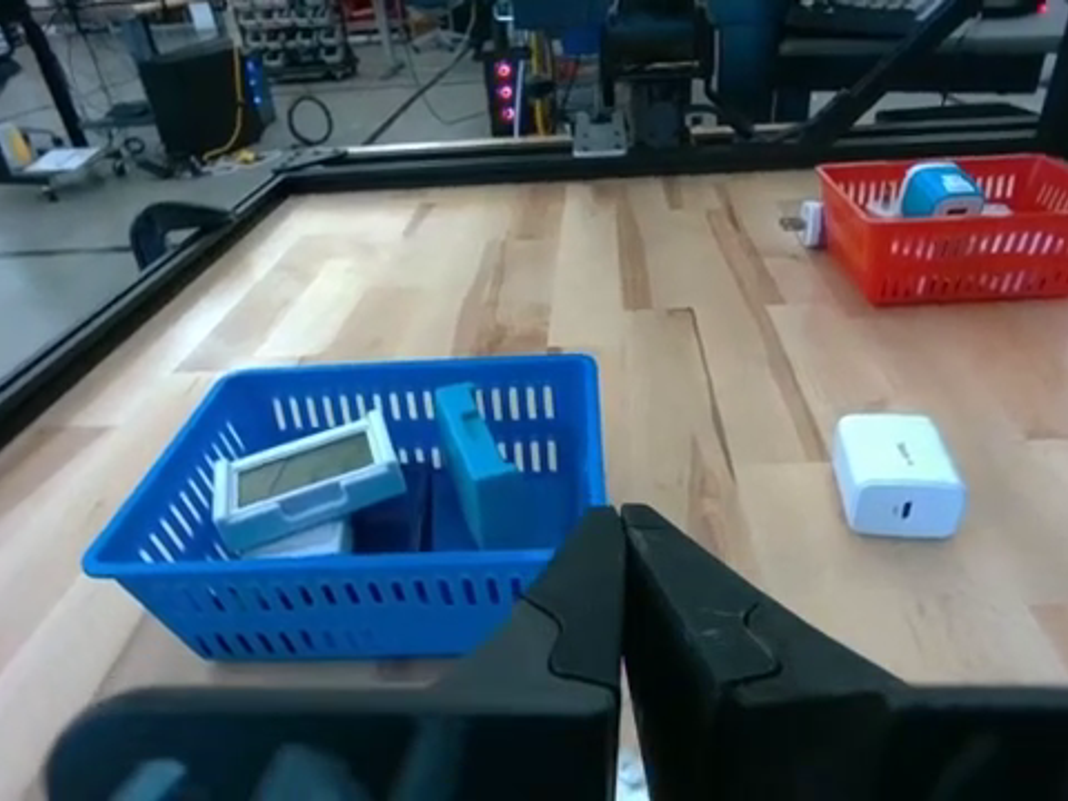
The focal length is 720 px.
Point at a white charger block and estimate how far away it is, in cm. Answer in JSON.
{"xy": [895, 475], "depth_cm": 26.3}
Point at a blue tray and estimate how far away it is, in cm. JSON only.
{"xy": [357, 604], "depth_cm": 21.4}
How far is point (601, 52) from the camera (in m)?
0.637
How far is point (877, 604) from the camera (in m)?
0.249
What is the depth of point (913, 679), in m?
0.231
